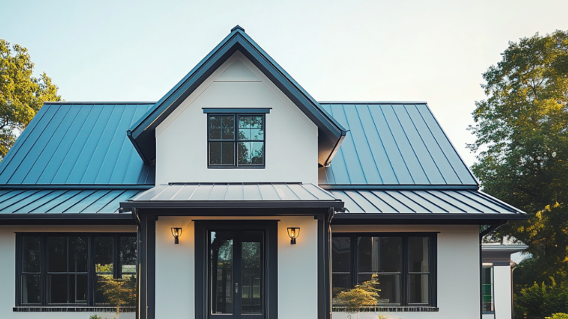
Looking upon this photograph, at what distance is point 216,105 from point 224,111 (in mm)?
284

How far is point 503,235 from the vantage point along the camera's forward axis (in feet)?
105

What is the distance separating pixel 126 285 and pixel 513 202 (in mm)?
21913

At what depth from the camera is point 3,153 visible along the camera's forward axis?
40839 millimetres

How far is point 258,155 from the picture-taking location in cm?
1675

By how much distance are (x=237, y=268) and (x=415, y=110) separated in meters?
10.2

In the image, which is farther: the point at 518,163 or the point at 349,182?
the point at 518,163

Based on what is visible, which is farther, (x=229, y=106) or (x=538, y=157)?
(x=538, y=157)

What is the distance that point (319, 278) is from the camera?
49.1ft

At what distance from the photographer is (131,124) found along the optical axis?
834 inches

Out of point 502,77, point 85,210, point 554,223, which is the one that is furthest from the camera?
point 502,77

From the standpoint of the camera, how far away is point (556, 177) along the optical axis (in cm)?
2976

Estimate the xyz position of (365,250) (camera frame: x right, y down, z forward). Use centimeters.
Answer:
(225, 254, 1711)

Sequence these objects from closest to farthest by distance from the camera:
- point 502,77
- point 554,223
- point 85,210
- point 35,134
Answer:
point 85,210, point 35,134, point 554,223, point 502,77

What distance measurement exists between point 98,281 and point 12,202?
3.26 meters

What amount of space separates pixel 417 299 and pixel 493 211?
3210mm

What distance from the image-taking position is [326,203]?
14.1 m

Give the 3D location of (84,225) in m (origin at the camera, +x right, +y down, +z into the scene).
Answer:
(-5.58, 1.85, 16.54)

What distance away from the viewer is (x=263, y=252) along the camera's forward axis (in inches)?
614

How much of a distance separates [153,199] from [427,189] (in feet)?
27.8

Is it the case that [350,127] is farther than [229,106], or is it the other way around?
[350,127]

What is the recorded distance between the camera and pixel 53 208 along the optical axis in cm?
1579

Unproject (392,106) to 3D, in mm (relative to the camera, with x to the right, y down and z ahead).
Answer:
(3986, -1970, 22422)
